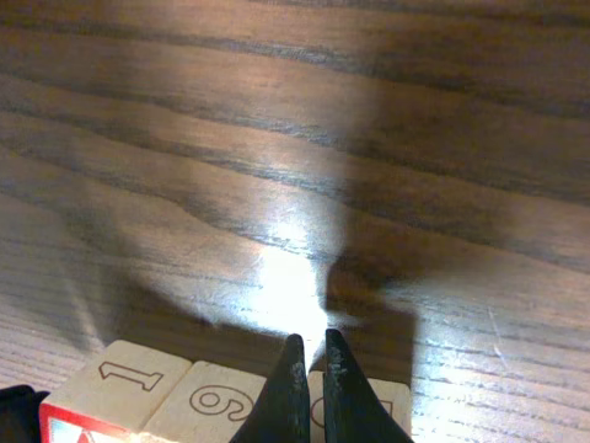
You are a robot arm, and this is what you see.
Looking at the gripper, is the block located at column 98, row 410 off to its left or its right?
left
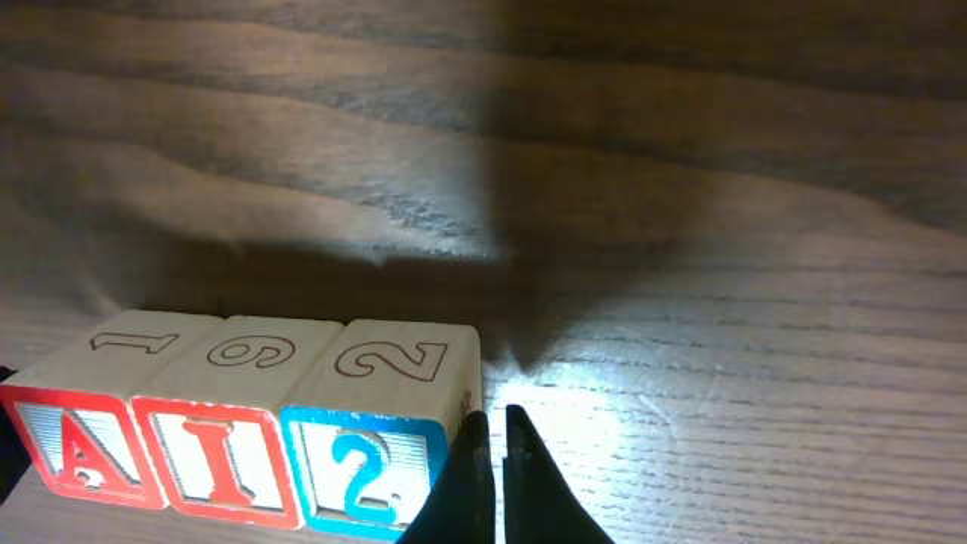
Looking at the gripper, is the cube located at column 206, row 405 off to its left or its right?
left
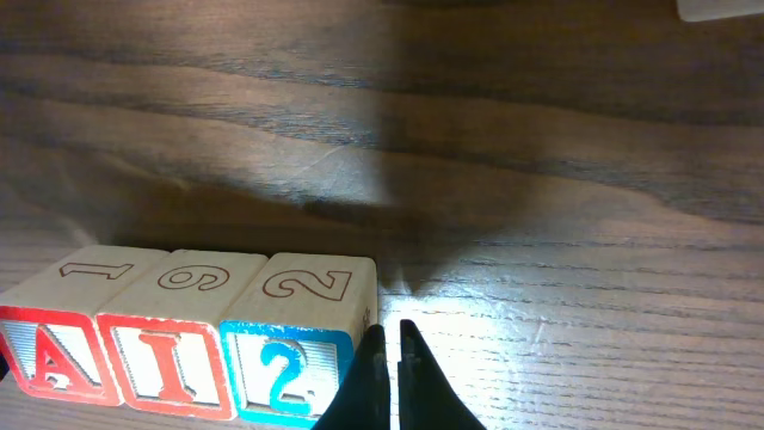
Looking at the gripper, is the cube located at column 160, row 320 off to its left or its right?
left
